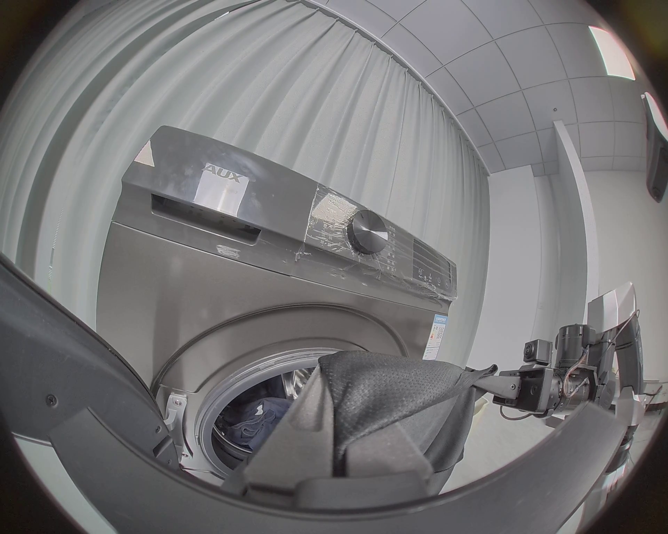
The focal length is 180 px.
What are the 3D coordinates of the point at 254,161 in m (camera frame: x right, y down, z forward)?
(-0.089, -0.118, 0.175)

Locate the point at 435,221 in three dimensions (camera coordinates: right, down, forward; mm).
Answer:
(775, -343, 1248)

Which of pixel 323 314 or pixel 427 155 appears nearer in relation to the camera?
pixel 323 314

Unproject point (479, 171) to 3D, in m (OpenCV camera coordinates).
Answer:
(2.057, -1.355, 1.933)

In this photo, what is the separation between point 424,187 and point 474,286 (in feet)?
4.39

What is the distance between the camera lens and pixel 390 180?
1.01m

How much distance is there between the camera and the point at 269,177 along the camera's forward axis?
0.18 m

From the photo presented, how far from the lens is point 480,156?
74.84 inches

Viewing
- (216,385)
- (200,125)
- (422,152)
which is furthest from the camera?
(422,152)

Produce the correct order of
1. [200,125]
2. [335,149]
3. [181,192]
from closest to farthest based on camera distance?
[181,192]
[200,125]
[335,149]

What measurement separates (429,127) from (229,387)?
207.1 centimetres

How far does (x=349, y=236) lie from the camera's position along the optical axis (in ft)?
0.72

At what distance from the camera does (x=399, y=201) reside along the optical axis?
104.5 centimetres

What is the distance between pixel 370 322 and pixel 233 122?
92.1 centimetres

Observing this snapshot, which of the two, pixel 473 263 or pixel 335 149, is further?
pixel 473 263

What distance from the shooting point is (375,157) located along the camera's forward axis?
0.95m

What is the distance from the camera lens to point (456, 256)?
1.45m

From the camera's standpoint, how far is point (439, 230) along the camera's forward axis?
4.221 ft

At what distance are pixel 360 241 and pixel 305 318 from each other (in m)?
0.12

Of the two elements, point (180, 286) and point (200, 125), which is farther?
point (200, 125)

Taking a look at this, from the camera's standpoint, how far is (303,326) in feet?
0.71

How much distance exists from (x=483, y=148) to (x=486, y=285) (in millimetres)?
1895

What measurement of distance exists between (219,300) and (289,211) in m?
0.12
